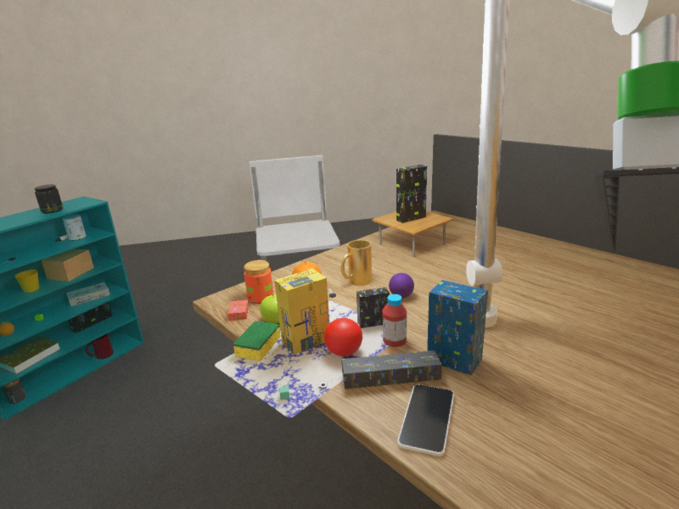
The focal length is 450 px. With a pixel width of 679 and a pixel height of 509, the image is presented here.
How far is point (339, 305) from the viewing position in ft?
3.875

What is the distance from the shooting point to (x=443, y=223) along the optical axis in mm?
1465

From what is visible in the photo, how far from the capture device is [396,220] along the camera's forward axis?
1495mm

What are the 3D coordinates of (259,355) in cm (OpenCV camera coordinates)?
(-17.1, 21.6, 96.9)

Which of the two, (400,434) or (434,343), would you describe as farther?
(434,343)

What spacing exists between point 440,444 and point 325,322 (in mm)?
373

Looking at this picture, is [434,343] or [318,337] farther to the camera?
[318,337]

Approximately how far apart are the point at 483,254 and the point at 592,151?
64.2cm

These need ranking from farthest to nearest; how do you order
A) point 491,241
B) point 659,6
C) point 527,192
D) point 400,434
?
1. point 527,192
2. point 491,241
3. point 400,434
4. point 659,6

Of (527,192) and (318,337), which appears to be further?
(527,192)

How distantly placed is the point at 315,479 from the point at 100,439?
2.959ft

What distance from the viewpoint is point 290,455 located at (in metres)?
1.688

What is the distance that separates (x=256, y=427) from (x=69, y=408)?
86.9 centimetres

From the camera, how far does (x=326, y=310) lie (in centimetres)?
100.2

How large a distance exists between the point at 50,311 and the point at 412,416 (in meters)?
2.017

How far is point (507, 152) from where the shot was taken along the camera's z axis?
1554mm

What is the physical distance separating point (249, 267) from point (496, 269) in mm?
611

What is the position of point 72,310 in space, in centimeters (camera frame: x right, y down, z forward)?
(-126.5, 26.3, 215.2)

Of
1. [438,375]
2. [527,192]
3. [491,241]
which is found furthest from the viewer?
[527,192]

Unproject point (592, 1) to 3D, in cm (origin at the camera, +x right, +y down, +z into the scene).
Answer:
(32.0, -32.0, 57.3)

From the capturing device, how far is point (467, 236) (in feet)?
5.214

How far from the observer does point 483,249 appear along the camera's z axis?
99.3 centimetres

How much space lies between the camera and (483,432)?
0.762 meters
